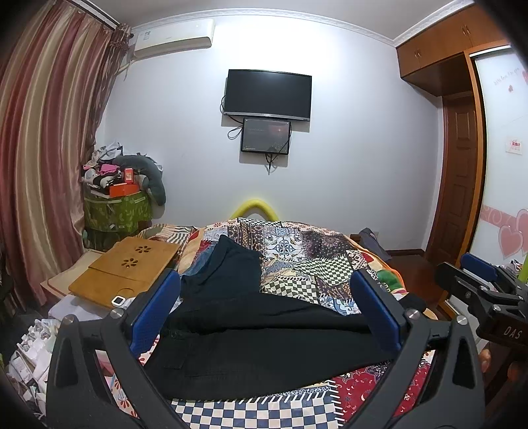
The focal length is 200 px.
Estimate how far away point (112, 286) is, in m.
0.532
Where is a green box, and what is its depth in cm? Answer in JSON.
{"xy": [115, 211], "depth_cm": 129.7}
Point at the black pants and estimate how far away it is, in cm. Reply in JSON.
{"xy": [250, 346], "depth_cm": 29.9}
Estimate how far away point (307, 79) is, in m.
1.468
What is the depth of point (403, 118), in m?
1.611
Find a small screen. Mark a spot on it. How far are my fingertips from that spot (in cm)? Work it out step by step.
Where the fingertips would meet: pixel (264, 265), depth: about 13.1 cm
Small screen: pixel (265, 135), depth: about 158.6 cm
Forward = object depth - fingertip depth = 158.6 - 13.1 = 145.5 cm
Right of the fingertips: about 0.7 cm
Down from the fingertips: about -67.0 cm
Total distance = sqrt(forward^2 + right^2 + down^2) = sqrt(145.5^2 + 0.7^2 + (-67.0)^2) = 160.2 cm
